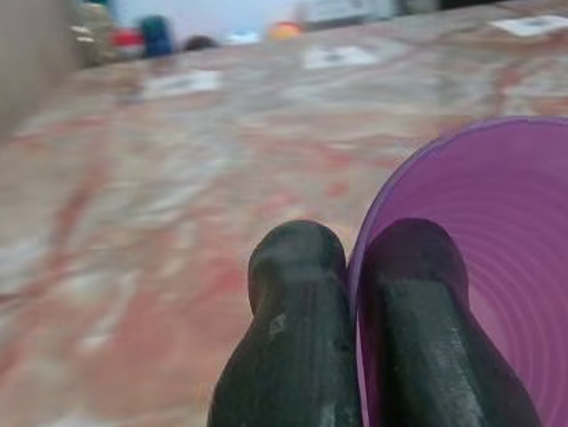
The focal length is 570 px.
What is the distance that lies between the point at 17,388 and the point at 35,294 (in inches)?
3.47

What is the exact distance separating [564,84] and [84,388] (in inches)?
20.30

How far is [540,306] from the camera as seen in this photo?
0.444 ft

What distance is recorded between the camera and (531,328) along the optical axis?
0.137 m

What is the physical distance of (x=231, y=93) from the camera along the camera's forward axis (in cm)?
70.1

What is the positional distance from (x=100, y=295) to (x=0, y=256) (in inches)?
4.57

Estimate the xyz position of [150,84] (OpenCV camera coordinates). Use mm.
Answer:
(-190, -184, 807)

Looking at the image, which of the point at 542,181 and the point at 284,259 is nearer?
the point at 284,259

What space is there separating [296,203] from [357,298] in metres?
0.327

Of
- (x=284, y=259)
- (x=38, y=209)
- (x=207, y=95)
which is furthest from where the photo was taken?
(x=207, y=95)

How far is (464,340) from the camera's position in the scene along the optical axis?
66mm

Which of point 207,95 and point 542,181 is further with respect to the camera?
point 207,95

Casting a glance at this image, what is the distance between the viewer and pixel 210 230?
0.399m

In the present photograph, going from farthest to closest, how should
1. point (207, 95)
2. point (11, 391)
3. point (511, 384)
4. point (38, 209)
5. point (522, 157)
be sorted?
point (207, 95)
point (38, 209)
point (11, 391)
point (522, 157)
point (511, 384)

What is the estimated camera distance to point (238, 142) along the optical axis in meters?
0.545

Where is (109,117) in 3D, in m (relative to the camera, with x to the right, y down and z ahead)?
(-0.214, -0.117, 0.694)

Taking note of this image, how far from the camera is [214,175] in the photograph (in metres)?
0.482

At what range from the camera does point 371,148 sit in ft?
1.582

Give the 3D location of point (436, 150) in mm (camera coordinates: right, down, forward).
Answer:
(29, -12, 104)

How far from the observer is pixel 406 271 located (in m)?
0.083

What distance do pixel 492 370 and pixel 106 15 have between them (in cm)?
134.7

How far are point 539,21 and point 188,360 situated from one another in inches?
29.86

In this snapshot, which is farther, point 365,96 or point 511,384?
point 365,96
